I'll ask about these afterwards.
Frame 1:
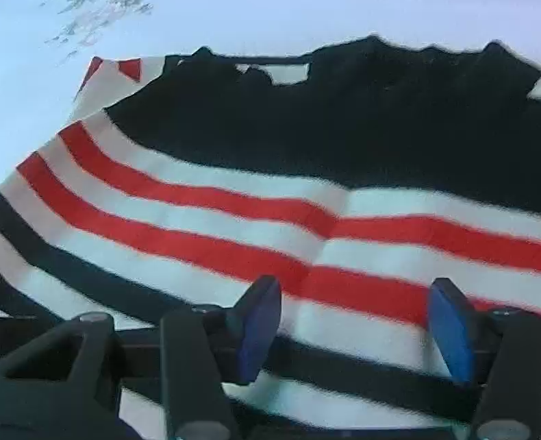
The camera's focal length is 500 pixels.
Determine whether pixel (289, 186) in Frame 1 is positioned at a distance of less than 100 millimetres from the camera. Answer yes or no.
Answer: no
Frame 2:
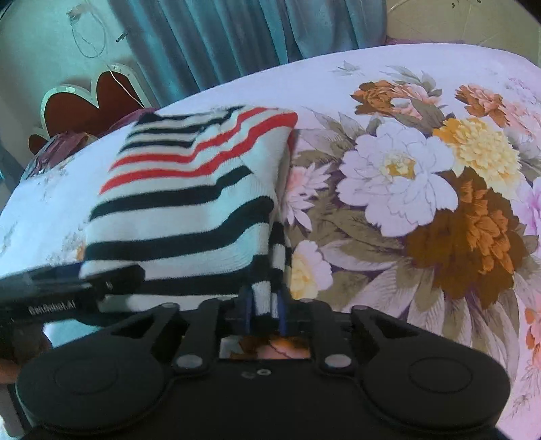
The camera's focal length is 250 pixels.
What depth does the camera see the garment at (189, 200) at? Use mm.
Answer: 204 millimetres
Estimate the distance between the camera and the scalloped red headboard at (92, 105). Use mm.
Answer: 1318 millimetres
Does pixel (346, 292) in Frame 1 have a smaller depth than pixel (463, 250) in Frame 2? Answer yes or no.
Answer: no
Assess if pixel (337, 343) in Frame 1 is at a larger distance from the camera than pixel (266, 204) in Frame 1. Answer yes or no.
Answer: no
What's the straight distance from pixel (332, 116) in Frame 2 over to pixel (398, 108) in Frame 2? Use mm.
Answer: 86 millimetres
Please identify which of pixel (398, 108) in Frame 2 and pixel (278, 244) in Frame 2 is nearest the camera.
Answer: pixel (278, 244) in Frame 2
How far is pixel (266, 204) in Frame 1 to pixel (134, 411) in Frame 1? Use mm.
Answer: 115 millimetres
